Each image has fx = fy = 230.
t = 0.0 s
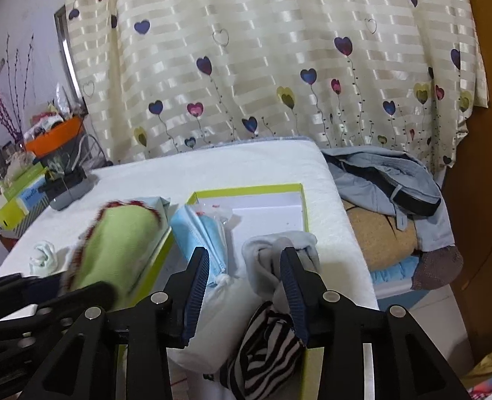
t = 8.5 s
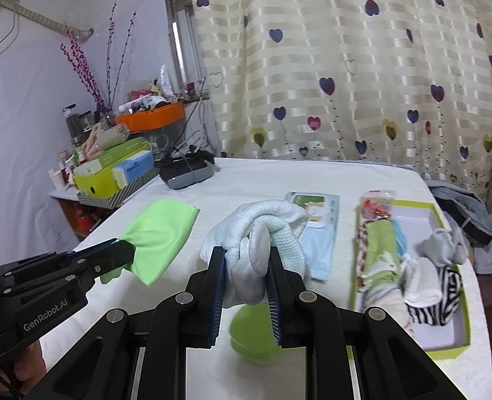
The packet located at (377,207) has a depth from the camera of 34.4 cm.
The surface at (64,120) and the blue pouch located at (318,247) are 130.1 cm apart.
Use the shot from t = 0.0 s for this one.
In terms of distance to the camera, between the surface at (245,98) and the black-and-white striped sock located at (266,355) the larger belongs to the surface at (245,98).
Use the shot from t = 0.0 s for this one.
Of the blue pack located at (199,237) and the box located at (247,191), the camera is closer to the blue pack.
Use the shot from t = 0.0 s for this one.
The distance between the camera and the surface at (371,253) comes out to 44.9 cm.
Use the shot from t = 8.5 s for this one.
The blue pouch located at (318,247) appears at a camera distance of 26.9 cm.
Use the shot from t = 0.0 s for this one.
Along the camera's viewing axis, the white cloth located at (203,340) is 12.8 cm out.
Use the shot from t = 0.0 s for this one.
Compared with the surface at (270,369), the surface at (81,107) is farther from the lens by 60.1 cm.
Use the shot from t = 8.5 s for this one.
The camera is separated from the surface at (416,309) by 17.2 cm.
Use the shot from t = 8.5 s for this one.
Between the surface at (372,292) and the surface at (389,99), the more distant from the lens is the surface at (389,99).
